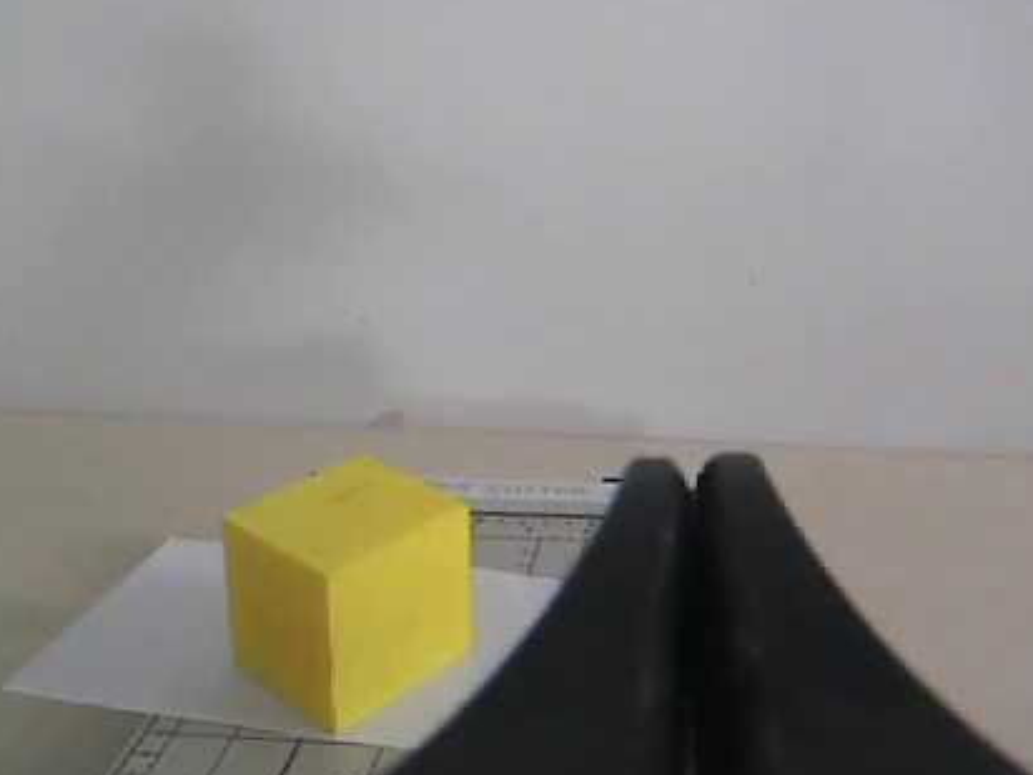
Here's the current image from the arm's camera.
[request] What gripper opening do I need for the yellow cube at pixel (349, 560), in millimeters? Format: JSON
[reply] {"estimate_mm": 84}
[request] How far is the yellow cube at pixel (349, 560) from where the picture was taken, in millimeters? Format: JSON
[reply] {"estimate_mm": 410}
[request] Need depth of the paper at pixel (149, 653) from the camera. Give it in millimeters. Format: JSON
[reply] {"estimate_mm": 461}
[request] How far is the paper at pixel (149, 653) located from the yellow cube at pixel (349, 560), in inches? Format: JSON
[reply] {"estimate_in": 4.4}
